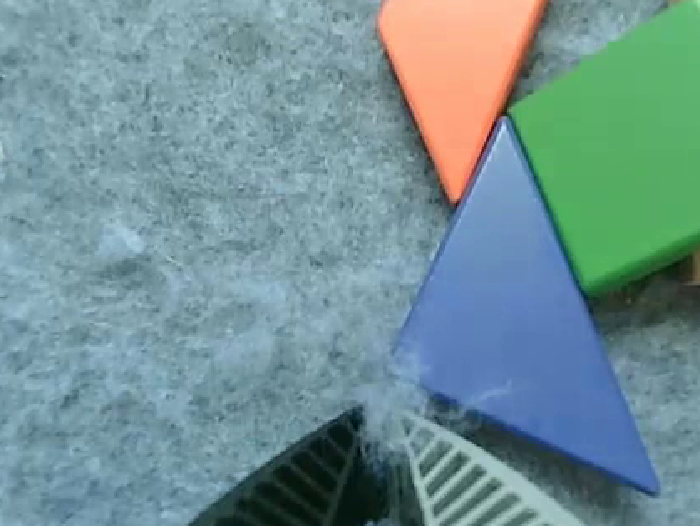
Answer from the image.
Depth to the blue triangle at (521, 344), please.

roughly 117 millimeters

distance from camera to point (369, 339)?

roughly 133 millimeters

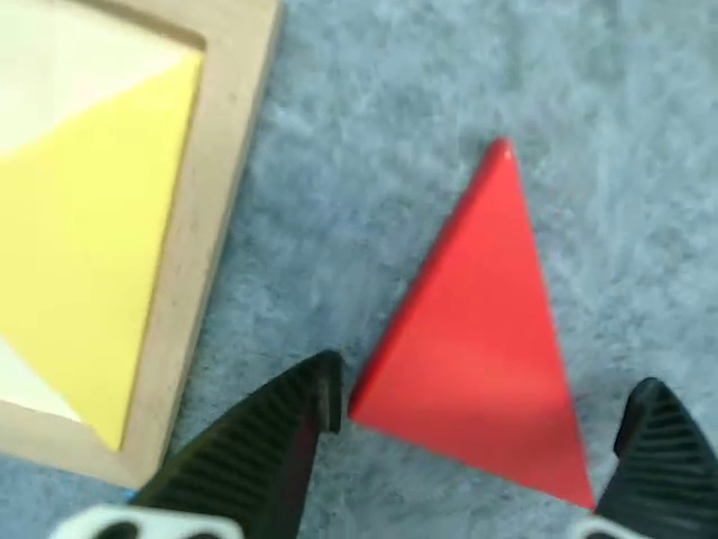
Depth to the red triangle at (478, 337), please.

roughly 106 millimeters

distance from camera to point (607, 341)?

roughly 113 millimeters

